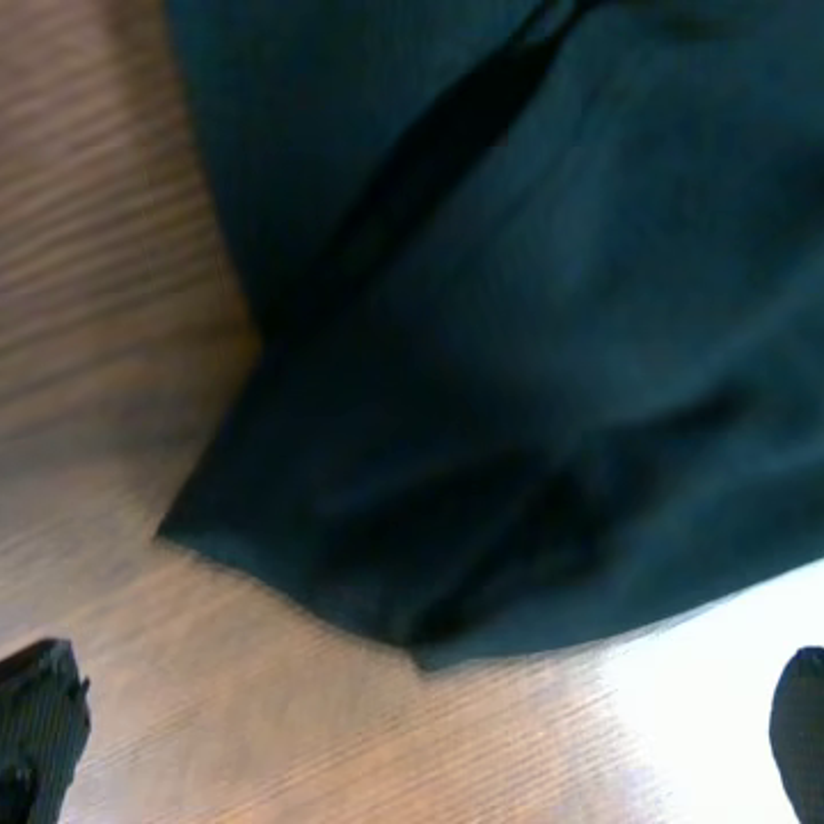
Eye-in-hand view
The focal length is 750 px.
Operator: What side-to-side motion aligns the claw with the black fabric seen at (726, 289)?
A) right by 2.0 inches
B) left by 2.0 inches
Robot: A)
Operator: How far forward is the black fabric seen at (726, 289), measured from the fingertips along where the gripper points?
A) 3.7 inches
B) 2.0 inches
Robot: B)
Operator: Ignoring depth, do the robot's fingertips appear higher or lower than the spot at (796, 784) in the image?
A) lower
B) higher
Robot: B)
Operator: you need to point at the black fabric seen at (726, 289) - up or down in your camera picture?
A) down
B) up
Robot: B)
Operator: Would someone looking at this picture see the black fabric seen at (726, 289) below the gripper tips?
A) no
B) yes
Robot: A)
